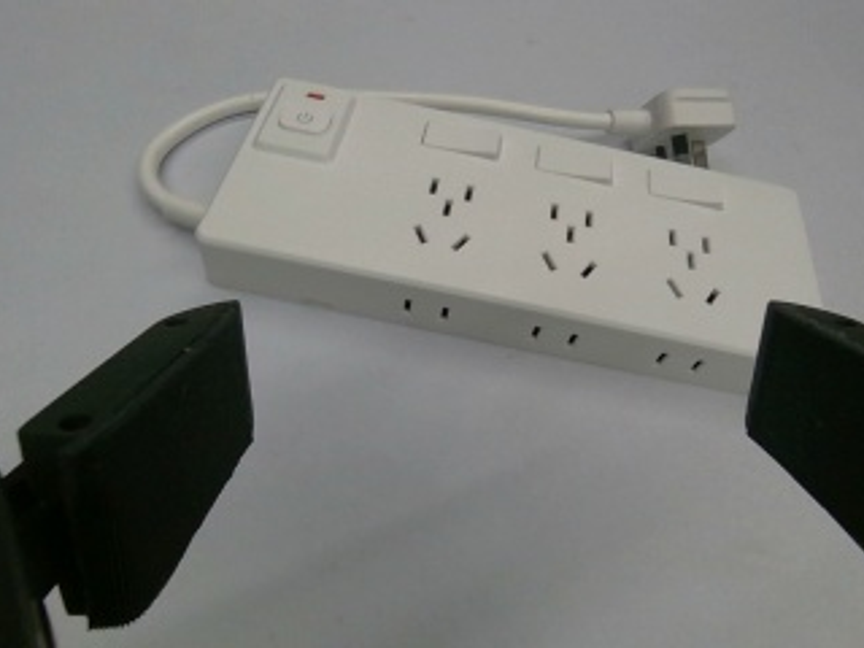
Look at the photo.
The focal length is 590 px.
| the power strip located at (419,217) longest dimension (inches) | 8.2 |
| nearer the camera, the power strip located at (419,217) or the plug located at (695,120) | power strip |
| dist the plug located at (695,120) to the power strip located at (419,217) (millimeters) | 126 |
